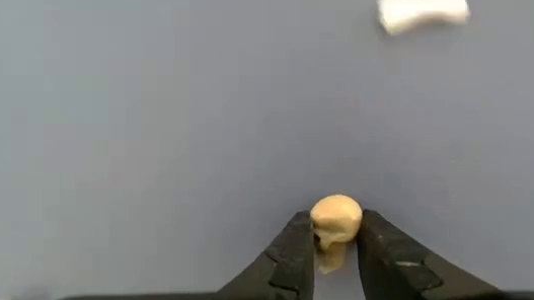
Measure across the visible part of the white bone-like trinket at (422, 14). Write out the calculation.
Real size: about 2.7 cm
Edges: (378, 14), (469, 14)
Apparent size = 469 - 378 = 91 px
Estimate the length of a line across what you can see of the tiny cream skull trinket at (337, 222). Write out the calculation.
Real size: about 2.2 cm
Edges: (333, 194), (344, 262)
Apparent size = sqrt((344 - 333)^2 + (262 - 194)^2) = 69 px
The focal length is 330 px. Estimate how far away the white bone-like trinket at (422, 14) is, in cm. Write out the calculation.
Depth = focal length * real size / apparent size = 330 * 2.7 / 91 = 9.8 cm
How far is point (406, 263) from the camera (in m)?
0.07
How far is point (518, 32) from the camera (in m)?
0.10
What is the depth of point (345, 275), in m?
0.11
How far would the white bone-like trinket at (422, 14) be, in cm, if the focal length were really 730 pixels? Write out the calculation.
Depth = focal length * real size / apparent size = 730 * 2.7 / 91 = 21.7 cm
